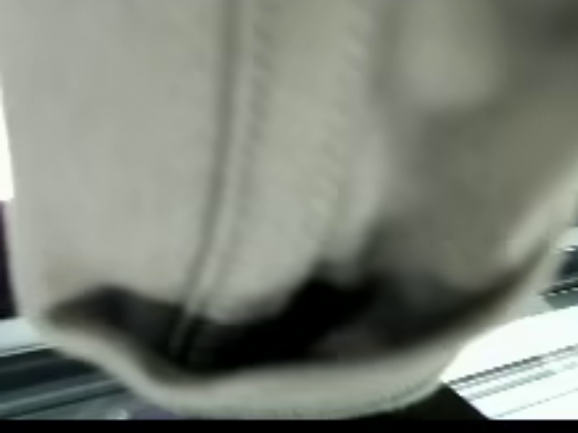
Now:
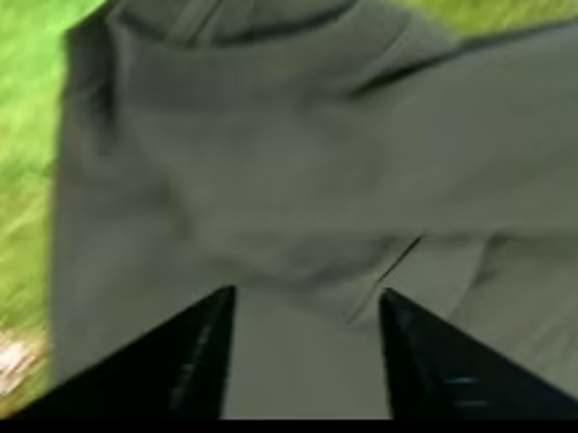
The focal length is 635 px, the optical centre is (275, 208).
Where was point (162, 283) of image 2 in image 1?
out of view
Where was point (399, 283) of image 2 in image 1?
out of view
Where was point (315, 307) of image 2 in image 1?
out of view
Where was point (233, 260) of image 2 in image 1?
out of view
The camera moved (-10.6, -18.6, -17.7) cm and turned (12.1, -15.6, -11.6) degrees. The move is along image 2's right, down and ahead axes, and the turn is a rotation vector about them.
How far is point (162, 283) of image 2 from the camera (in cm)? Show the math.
In image 1: out of view, so can't triangulate
Estimated depth ≈ 29.9 cm
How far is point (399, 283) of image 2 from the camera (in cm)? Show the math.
In image 1: out of view, so can't triangulate
Estimated depth ≈ 31.9 cm
